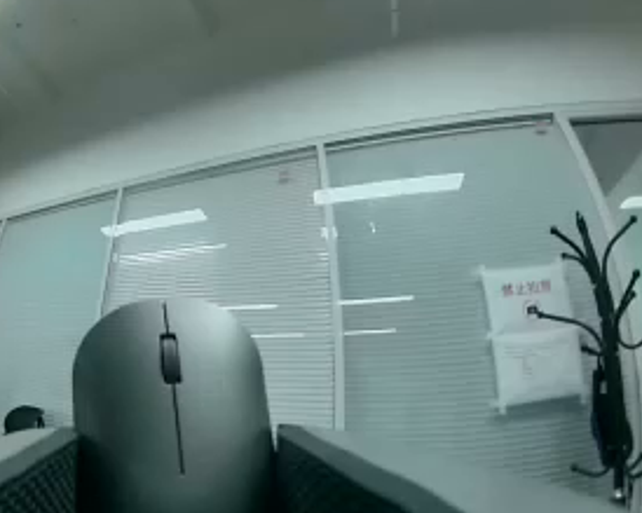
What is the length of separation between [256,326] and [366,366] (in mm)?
414

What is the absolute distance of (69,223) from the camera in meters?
1.582

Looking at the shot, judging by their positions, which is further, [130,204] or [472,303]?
[130,204]

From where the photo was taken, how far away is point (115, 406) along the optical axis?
7.6 cm

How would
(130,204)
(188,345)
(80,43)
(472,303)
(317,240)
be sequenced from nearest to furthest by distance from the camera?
(188,345) < (472,303) < (317,240) < (130,204) < (80,43)

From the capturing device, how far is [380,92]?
1.627m

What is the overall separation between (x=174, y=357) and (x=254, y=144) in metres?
1.629

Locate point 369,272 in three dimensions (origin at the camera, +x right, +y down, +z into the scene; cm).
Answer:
(17.3, 5.8, 133.8)

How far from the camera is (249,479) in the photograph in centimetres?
8.4

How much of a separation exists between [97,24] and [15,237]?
1520 mm

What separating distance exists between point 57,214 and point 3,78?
1385 millimetres

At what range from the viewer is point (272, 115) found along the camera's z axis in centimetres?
164.9

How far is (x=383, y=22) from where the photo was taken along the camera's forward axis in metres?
1.797

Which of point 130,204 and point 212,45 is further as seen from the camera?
point 212,45

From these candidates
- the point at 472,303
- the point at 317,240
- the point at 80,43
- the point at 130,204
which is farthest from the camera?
the point at 80,43

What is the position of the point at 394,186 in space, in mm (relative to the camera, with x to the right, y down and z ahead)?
(293, -270, 1448)

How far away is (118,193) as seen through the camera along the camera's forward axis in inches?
62.77

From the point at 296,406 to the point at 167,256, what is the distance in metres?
0.825

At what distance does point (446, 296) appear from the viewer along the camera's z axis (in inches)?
50.53

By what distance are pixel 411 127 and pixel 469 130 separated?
0.802ft

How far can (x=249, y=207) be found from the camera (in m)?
1.491

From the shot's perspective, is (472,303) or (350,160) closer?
(472,303)

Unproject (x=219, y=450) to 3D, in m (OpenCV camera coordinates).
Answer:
(-0.023, 0.050, 0.082)
